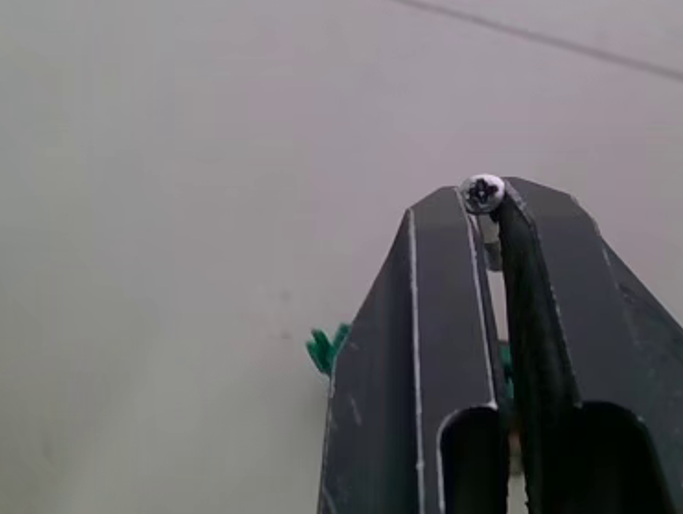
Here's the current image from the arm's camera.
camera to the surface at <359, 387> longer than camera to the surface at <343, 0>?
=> Nope.
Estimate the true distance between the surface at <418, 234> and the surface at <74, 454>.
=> ~13.2 cm.
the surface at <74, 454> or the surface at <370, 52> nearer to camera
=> The surface at <74, 454>.
